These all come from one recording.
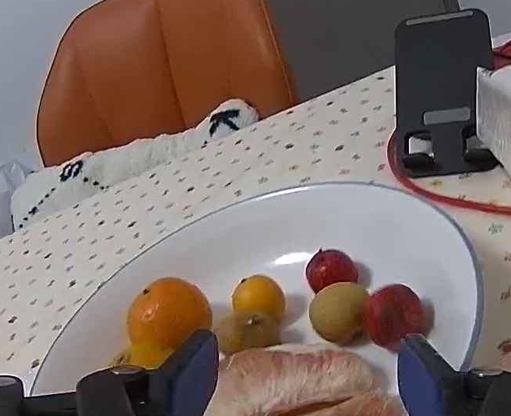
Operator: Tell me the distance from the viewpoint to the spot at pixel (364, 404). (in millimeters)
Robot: 186 mm.
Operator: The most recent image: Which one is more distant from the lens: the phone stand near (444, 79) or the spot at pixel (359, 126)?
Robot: The spot at pixel (359, 126).
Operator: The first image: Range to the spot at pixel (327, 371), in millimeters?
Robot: 213 mm.
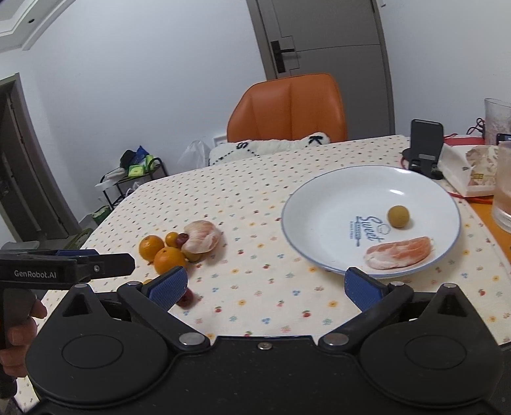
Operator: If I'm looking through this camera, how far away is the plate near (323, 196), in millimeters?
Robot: 320 mm.
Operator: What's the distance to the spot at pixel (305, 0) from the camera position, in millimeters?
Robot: 1177 mm.
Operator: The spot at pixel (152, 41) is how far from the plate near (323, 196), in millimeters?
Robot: 1878 mm.
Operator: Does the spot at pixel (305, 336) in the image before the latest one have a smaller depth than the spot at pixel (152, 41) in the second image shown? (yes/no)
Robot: Yes.
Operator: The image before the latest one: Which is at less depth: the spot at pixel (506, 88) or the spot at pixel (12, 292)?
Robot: The spot at pixel (506, 88).
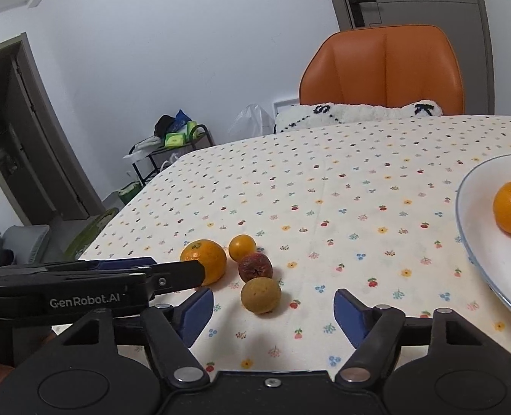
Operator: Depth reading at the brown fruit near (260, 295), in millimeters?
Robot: 180 mm.
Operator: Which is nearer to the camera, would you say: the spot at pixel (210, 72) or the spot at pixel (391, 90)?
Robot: The spot at pixel (391, 90).
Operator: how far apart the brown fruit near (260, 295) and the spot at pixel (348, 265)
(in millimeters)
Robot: 71 mm.
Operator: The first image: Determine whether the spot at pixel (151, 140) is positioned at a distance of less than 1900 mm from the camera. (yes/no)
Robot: Yes.
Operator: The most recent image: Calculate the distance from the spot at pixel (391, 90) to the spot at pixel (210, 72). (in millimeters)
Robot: 1326 mm.
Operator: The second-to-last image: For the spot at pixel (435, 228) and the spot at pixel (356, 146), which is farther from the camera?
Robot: The spot at pixel (356, 146).
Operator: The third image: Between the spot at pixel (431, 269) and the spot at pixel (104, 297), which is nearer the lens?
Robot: The spot at pixel (104, 297).
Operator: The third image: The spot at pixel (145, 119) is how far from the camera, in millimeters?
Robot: 2010 mm.
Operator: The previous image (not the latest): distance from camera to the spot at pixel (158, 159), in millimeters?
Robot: 1902 mm.
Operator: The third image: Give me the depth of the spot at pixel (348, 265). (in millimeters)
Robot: 200 mm.
